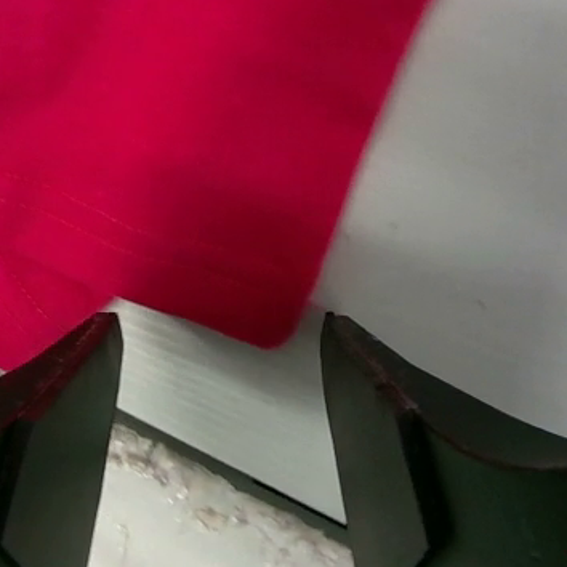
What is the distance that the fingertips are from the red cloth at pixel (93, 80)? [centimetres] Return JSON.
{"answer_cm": 6.3}
